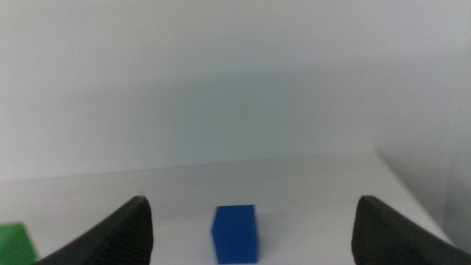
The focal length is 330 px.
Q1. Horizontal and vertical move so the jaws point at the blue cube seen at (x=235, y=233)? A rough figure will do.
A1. Left: 0 cm, down: 17 cm

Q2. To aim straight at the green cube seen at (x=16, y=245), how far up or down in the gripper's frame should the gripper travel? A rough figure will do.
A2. Down: 15 cm

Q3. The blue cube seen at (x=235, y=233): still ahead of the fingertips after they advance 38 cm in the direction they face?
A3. No

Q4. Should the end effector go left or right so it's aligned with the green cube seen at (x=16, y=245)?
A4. Left

